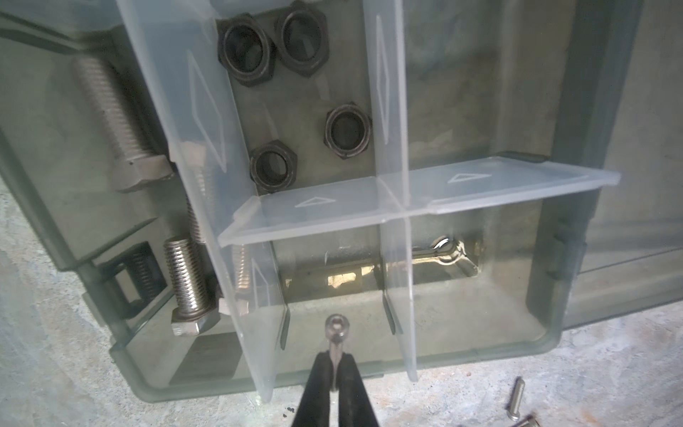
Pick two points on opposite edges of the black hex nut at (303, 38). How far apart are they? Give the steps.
Physical span ≈ 2.1 cm
Edges: (274, 38), (328, 38)
Span in the image = 328 - 274 = 54 px
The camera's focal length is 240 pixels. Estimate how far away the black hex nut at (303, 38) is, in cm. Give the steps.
Distance = focal length × physical span / span in the image = 240 × 2.1 / 54 = 9.3 cm
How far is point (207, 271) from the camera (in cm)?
14.0
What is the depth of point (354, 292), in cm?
15.2
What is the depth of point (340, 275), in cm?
14.7
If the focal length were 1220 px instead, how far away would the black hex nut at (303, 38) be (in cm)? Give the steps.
Distance = focal length × physical span / span in the image = 1220 × 2.1 / 54 = 47.4 cm
